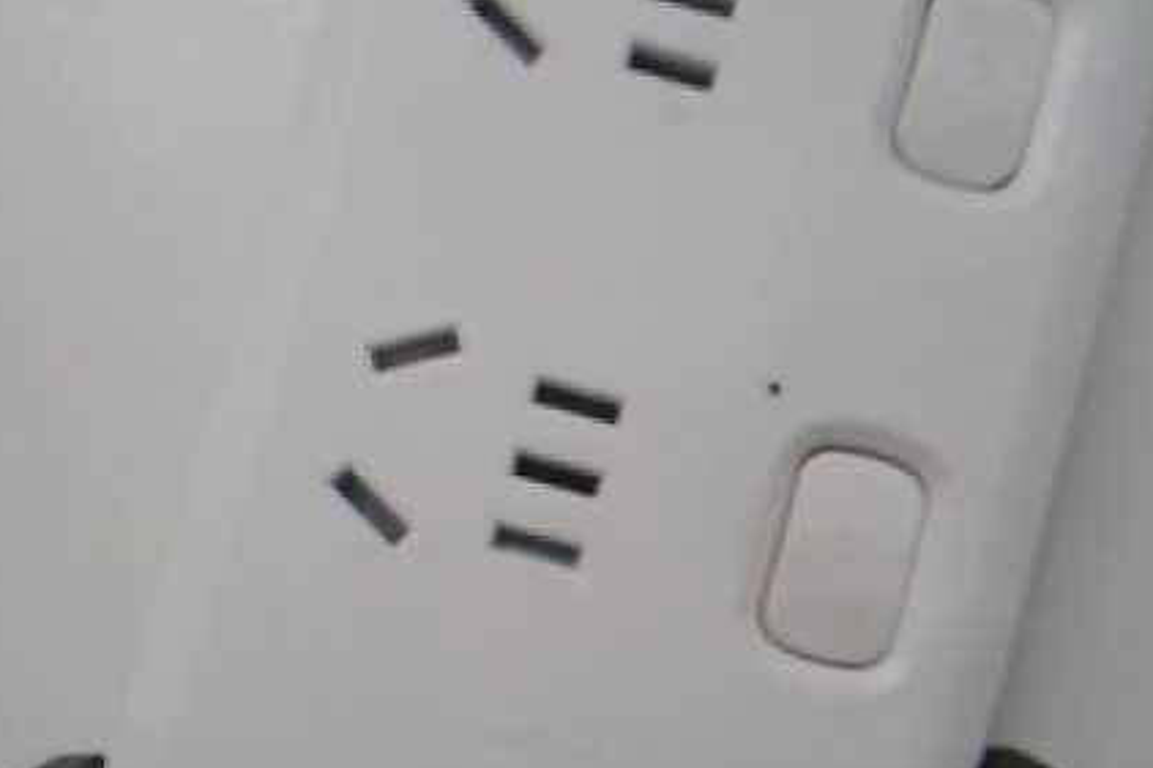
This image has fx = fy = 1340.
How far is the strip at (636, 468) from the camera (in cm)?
11.2
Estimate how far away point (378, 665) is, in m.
0.11
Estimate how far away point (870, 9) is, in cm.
11.5
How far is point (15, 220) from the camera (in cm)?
13.9
